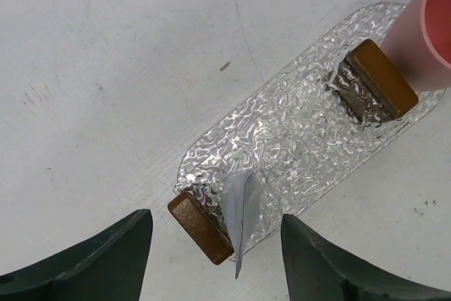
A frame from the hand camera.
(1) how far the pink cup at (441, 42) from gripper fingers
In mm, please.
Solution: 275 millimeters away.
